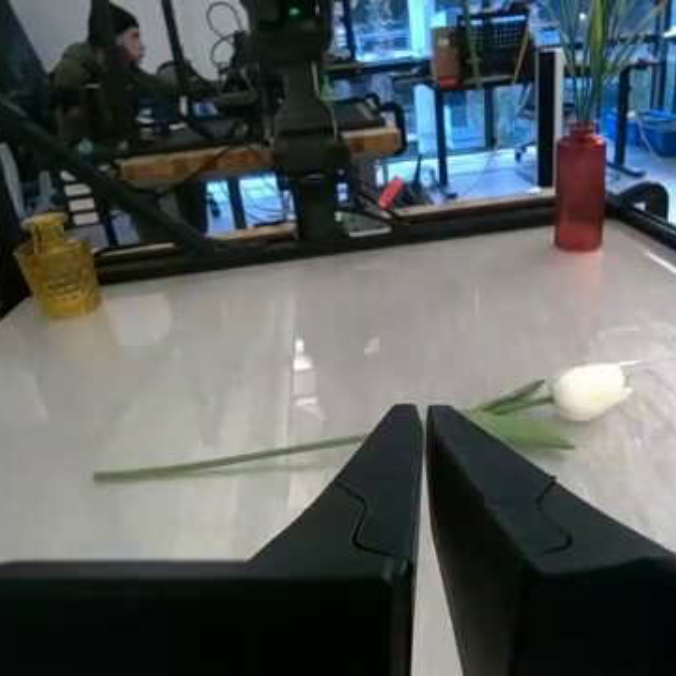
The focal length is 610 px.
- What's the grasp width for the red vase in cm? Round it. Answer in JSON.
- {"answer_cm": 5}
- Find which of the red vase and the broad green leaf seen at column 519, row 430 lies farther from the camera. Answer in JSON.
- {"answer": "red vase"}
